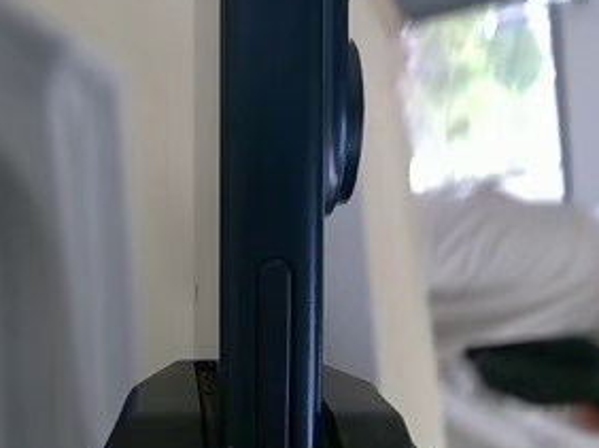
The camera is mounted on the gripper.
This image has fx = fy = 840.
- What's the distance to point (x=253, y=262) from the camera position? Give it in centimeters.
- 6.8 cm
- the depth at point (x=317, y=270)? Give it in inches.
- 2.7 in
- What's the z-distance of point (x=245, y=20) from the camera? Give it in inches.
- 2.8 in
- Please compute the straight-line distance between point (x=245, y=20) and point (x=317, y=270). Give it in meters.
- 0.022 m
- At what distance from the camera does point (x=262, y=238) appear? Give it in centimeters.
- 6.9 cm
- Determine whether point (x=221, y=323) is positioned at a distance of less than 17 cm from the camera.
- yes
